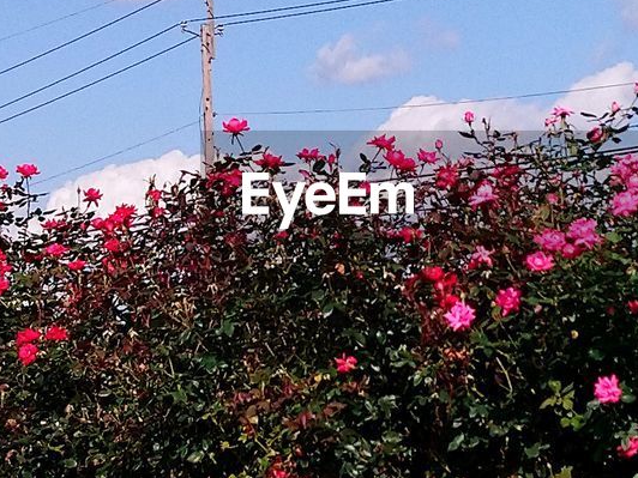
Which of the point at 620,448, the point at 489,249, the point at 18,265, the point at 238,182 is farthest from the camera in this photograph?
the point at 18,265

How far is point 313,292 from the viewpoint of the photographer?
5105 millimetres

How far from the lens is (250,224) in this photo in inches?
222

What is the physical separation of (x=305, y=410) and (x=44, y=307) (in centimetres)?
212

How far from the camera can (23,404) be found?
6.13 m

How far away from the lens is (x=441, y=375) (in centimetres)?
463

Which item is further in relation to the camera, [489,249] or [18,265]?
[18,265]

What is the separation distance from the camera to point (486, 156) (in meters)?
5.24

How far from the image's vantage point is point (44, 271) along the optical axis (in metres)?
6.79

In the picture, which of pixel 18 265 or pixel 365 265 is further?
pixel 18 265

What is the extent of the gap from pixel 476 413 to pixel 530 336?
1.01 ft

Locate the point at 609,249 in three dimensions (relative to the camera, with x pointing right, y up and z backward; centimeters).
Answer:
(90, -3, -430)

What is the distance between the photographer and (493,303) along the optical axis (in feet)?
15.1

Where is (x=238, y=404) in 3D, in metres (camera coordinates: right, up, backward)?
(-0.29, -0.60, -5.12)

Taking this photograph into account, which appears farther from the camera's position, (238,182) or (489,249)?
(238,182)

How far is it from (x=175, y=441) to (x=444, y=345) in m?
1.31

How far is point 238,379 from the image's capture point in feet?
17.4

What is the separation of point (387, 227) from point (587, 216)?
811 mm

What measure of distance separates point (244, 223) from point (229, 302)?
38cm

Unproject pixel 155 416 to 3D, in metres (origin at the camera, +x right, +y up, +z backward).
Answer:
(-0.62, -0.68, -5.47)

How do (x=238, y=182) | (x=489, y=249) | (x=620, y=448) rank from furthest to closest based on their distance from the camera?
1. (x=238, y=182)
2. (x=489, y=249)
3. (x=620, y=448)

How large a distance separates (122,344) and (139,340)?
155 millimetres

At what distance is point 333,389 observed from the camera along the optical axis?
494 cm
